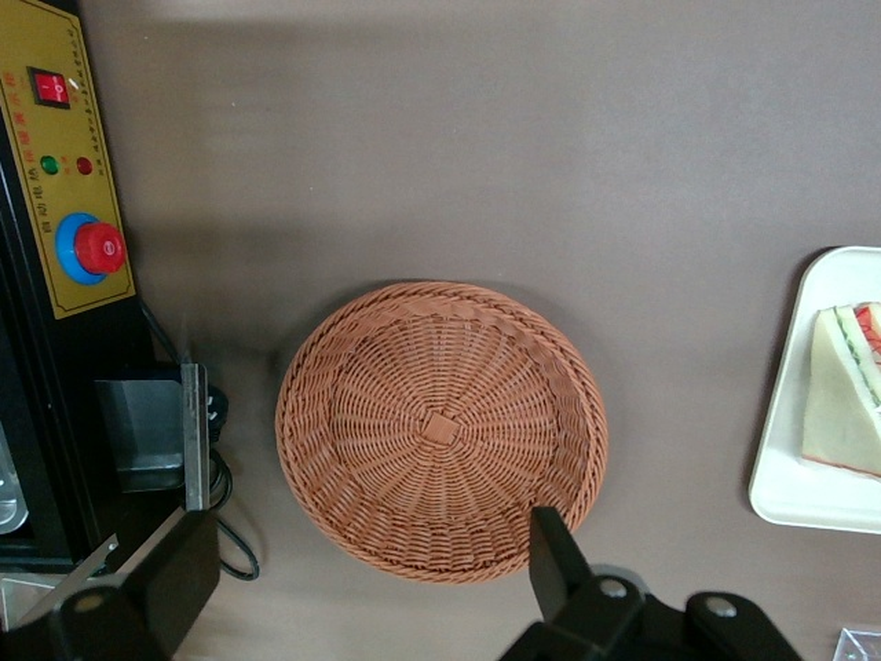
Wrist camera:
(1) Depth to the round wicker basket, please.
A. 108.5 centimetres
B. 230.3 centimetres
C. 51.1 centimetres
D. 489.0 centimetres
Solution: C.
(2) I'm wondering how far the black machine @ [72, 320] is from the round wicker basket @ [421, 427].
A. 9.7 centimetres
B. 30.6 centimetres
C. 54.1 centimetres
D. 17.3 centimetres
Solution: B.
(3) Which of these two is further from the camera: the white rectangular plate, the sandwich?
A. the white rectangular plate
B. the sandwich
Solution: A.
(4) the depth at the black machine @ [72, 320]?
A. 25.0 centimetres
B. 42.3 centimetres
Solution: B.
